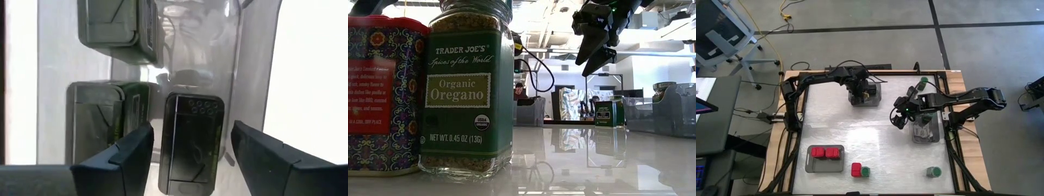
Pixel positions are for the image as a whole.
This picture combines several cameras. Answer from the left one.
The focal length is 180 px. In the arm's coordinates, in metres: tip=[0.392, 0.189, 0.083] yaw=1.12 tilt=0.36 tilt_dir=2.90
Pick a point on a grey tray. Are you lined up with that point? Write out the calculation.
Grey tray: pixel (251, 82)
Going straight down, the gripper lands at: (191, 130)
Error right in the picture ≈ 0.057 m
Error up in the picture ≈ 0.035 m
Picture right, in the arm's axes = (cos(yaw), sin(yaw)) = (cos(1.12), sin(1.12)) = (0.436, 0.900)
Picture up, in the arm's axes = (-sin(yaw), cos(yaw)) = (-0.900, 0.436)
Move = error right × picture right + error up × picture up = 0.057 × (0.436, 0.900) + 0.035 × (-0.900, 0.436) = (-0.007, 0.067) m
Target = tip + move = (0.392, 0.189) + (-0.007, 0.067) = (0.385, 0.256) m
Distance to move = √((-0.007)² + 0.067²) = 0.067 m
Lined up (within 0.02 m)? 0.067 ≥ 0.02, so no
